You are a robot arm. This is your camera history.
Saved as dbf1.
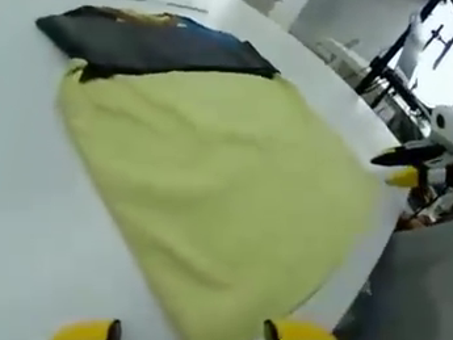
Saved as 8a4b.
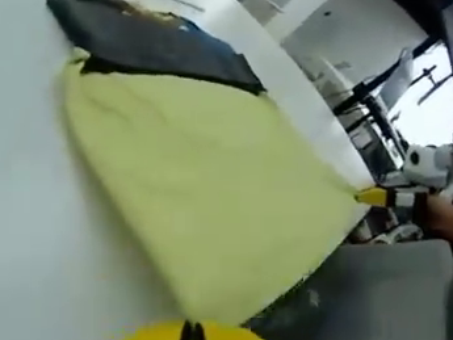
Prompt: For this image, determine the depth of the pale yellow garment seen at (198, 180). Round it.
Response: I'd say 22 cm.

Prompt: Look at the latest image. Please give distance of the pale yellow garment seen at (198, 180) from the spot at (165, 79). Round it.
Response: I get 14 cm.

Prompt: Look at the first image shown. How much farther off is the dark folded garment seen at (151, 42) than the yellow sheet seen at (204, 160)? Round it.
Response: By about 9 cm.

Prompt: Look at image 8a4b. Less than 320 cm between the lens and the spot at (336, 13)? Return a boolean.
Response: false

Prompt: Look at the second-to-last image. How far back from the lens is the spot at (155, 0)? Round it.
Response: About 48 cm.

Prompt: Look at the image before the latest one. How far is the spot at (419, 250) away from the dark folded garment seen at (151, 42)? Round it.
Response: Estimated: 43 cm.

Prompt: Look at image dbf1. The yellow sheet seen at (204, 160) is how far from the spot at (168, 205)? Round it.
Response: Roughly 6 cm.

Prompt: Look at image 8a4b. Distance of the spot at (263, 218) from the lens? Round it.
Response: 25 cm.

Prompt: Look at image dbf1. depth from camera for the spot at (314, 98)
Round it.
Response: Roughly 48 cm from the viewpoint.

